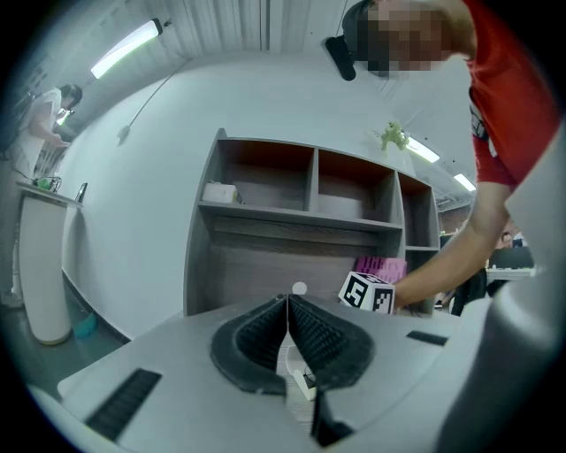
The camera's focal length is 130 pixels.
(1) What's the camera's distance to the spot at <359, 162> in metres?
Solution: 0.388 meters
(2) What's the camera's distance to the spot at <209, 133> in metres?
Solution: 0.509 meters
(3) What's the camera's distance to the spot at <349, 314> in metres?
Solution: 0.065 meters
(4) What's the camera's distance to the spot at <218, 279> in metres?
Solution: 0.407 meters
